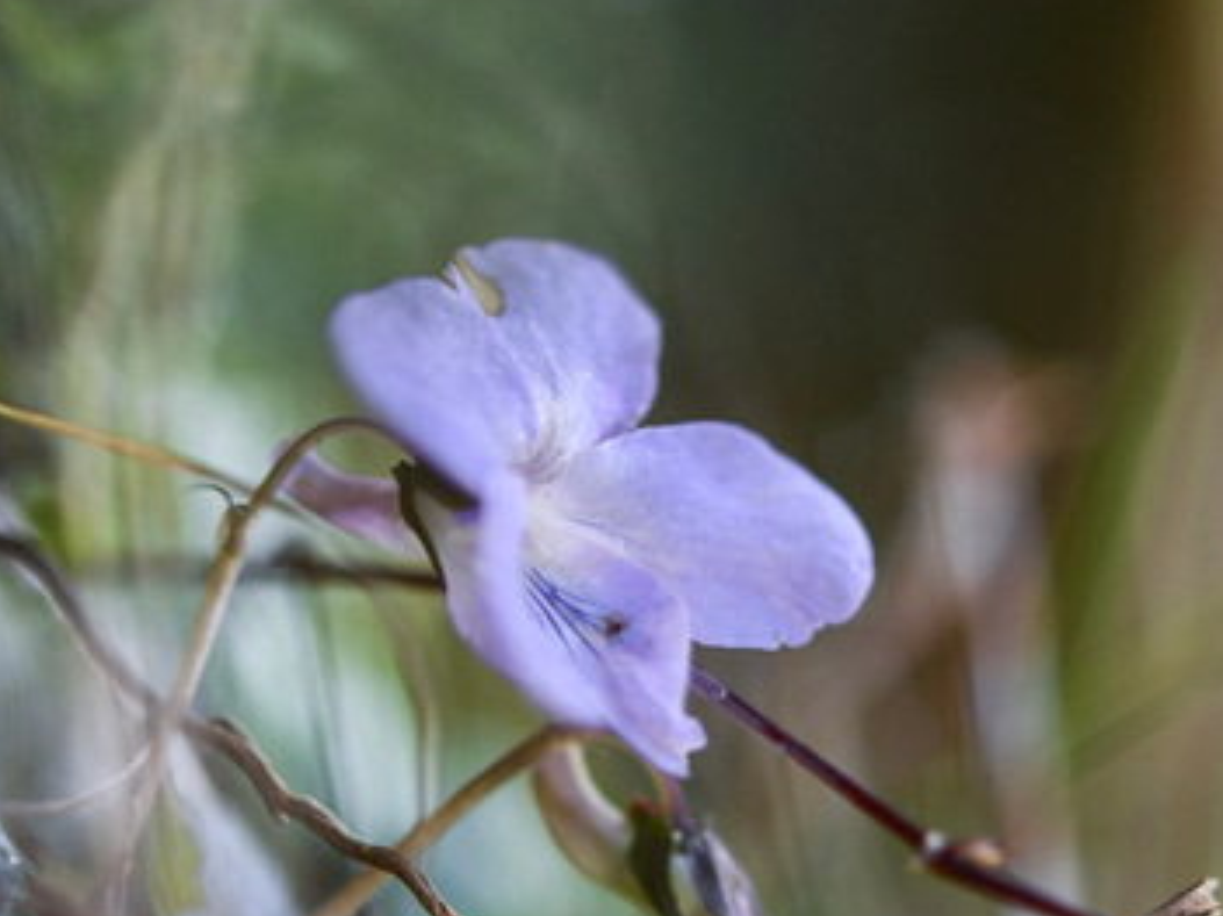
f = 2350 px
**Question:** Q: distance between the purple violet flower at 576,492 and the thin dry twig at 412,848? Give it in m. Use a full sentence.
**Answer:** Between the purple violet flower at 576,492 and the thin dry twig at 412,848, the distance is 0.016 m.

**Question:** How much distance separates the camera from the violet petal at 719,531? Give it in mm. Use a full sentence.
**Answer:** The range from the camera to the violet petal at 719,531 is 89 mm.

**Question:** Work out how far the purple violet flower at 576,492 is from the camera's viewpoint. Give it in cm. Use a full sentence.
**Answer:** From where the picture was taken, the purple violet flower at 576,492 is about 9.1 cm away.

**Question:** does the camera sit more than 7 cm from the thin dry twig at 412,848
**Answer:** yes

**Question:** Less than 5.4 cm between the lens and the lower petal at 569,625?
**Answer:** no

